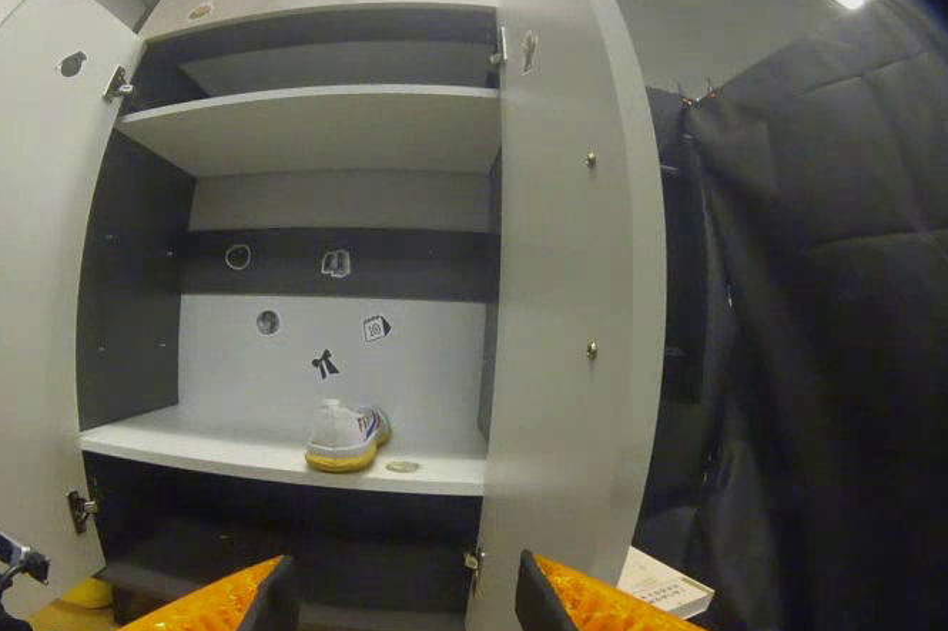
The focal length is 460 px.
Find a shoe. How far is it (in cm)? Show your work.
Location: (345, 436)
Opposite edges: (311, 433), (383, 446)
Apparent span = √((383 − 311)² + (446 − 433)²) = 73 px
True span ≈ 7.4 cm
Depth = focal length × true span ÷ apparent span = 460 × 7.4 ÷ 73 = 46.6 cm
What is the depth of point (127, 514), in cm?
50.9
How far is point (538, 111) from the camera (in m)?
0.267
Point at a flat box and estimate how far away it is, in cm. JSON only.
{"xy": [666, 588], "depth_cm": 55.1}
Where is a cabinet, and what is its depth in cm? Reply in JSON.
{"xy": [332, 274], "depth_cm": 67.4}
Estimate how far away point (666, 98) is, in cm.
97.0
